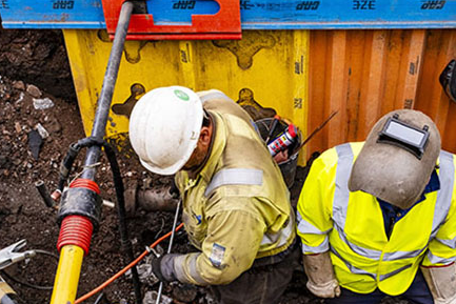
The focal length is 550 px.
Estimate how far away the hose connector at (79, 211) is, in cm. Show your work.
Opposite edges: (85, 178), (75, 246)
True size ≈ 30.7 cm
Size in the image = sqrt((85 - 75)^2 + (246 - 178)^2) = 69 px
Distance from the camera = focal length * true size / size in the image = 550 * 30.7 / 69 = 244.7 cm
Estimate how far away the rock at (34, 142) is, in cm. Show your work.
Opposite edges: (36, 129), (34, 158)
True size ≈ 23.3 cm
Size in the image = sqrt((36 - 34)^2 + (158 - 129)^2) = 29 px
Distance from the camera = focal length * true size / size in the image = 550 * 23.3 / 29 = 441.9 cm
